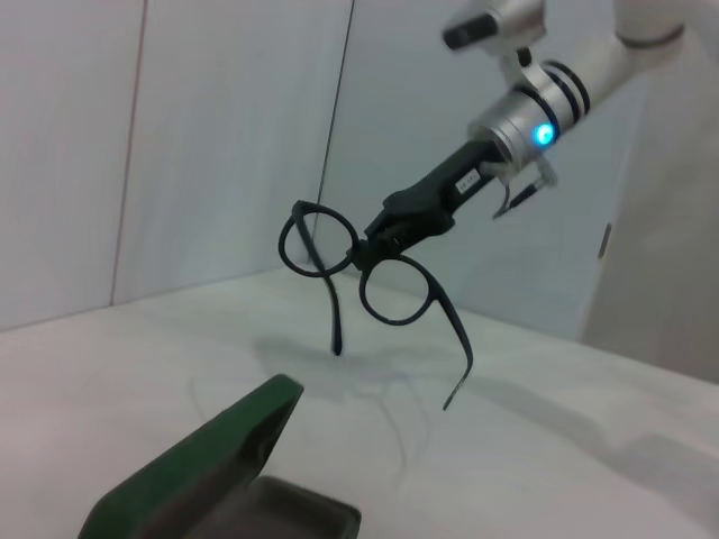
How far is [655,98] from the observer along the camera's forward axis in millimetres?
805

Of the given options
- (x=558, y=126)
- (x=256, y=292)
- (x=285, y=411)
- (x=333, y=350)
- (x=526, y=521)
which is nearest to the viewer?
(x=285, y=411)

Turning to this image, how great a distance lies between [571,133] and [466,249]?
7.58 inches

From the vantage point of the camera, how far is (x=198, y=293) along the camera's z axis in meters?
0.749

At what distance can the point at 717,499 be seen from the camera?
0.515 metres

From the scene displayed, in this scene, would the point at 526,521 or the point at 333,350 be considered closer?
the point at 526,521

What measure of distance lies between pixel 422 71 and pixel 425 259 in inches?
9.86

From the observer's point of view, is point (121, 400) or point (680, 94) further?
point (680, 94)

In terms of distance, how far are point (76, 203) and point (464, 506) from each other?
0.393 meters

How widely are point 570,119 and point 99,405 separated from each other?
1.353 ft

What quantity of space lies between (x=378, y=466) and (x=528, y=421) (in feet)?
0.599

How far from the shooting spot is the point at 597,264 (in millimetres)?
845

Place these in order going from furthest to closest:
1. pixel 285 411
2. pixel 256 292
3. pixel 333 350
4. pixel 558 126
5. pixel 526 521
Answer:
pixel 256 292 → pixel 333 350 → pixel 558 126 → pixel 526 521 → pixel 285 411

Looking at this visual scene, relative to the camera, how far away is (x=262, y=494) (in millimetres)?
388

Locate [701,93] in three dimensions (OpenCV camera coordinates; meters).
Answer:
(0.404, -0.208, 0.799)

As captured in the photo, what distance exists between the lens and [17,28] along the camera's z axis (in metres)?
0.487

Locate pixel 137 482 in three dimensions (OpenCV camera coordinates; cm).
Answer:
(-7.7, 7.6, 24.9)

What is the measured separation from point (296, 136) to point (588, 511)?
585mm

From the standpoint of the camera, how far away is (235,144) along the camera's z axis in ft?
2.502

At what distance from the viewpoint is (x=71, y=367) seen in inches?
20.53

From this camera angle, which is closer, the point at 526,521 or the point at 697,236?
the point at 526,521

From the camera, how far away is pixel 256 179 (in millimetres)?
821

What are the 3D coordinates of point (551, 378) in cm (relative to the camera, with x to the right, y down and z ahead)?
(20.5, 11.0, 71.0)
